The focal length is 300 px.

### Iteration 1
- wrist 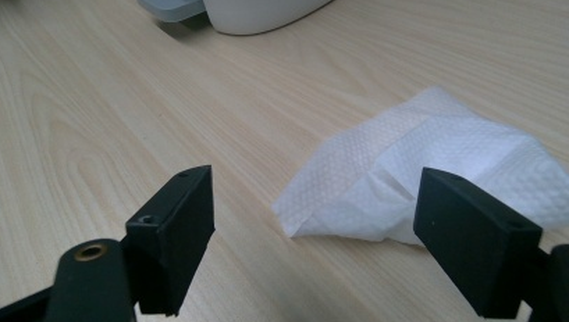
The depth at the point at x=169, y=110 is 21 cm.

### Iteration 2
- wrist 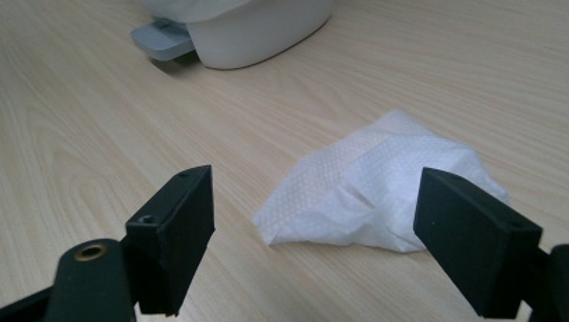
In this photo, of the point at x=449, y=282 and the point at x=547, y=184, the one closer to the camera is the point at x=449, y=282.
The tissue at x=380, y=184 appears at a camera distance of 17 cm.
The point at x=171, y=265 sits 7 cm from the camera.

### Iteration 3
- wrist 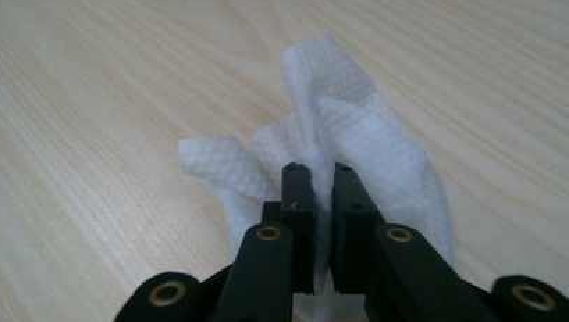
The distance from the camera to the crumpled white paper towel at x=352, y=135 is 11 cm.
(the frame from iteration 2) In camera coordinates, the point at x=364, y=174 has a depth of 17 cm.

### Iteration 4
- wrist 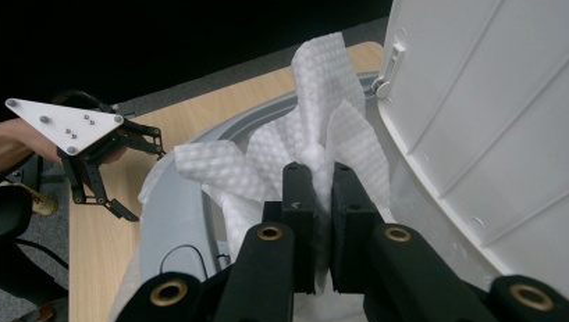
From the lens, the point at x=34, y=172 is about 128 cm away.
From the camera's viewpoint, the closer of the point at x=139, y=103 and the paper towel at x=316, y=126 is the paper towel at x=316, y=126.
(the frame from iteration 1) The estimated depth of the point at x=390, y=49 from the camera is 23 cm.
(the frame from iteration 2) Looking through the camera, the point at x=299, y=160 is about 20 cm away.
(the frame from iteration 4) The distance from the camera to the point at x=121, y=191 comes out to 45 cm.
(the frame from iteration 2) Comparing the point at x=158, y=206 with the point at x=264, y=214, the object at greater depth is the point at x=264, y=214.
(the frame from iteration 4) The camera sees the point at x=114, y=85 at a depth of 124 cm.
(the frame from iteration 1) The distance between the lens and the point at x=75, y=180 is 18 cm.
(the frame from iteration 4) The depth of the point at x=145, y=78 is 128 cm.
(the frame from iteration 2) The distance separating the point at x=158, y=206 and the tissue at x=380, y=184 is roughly 13 cm.
